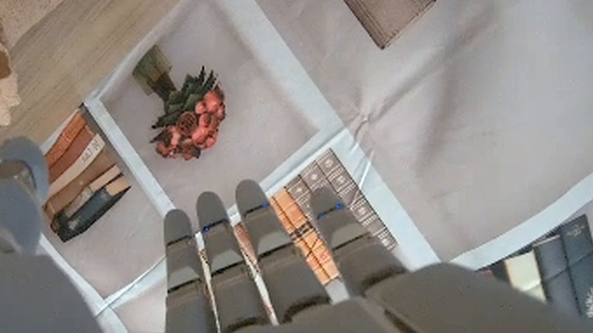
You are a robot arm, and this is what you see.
What's the camera depth reading for the point at (187, 157)? Answer: 41.0cm.
the camera and the point at (197, 133) more than 70cm apart? Answer: Nope.
Please report the distance between the lens and the point at (459, 60). Answer: 37.2cm.
Distance from the point at (504, 215) to the point at (184, 91)? Answer: 30.3cm.
From where this photo was taken, how far away is the point at (184, 91)? Answer: 40.1cm.
Report the depth value at the point at (529, 149). Answer: 37.4cm.
